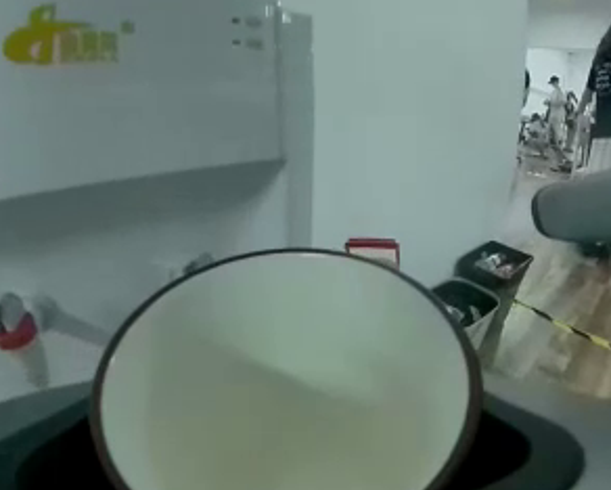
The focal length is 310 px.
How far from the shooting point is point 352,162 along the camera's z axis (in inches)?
23.53

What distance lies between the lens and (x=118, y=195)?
0.554 ft

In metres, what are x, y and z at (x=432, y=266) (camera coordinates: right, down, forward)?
(0.382, 0.070, 0.929)

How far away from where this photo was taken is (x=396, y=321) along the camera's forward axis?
8.9cm

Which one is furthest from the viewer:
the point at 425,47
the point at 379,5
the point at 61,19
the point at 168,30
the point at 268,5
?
the point at 425,47

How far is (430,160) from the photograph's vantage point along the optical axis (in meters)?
0.742

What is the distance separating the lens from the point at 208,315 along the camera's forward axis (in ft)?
0.319

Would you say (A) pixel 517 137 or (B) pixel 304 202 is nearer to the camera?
(B) pixel 304 202

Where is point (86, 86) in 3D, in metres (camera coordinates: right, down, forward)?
(-0.101, -0.072, 0.116)

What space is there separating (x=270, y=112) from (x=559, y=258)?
6.762 ft

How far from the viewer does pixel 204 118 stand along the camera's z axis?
154 millimetres

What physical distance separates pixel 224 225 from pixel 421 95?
62.8 centimetres

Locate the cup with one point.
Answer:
[283,403]

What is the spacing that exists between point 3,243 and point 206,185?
130mm

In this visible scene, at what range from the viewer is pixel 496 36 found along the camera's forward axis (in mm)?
769

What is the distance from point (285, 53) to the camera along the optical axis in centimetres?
16.8

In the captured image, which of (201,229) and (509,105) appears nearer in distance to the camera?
(201,229)

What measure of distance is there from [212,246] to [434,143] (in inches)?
27.03
